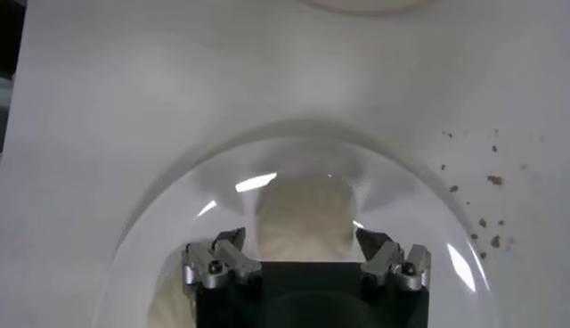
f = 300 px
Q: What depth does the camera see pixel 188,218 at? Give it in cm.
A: Roughly 24.5cm.
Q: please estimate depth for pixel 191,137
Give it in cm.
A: Roughly 26.6cm.
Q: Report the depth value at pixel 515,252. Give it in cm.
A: Roughly 26.8cm.
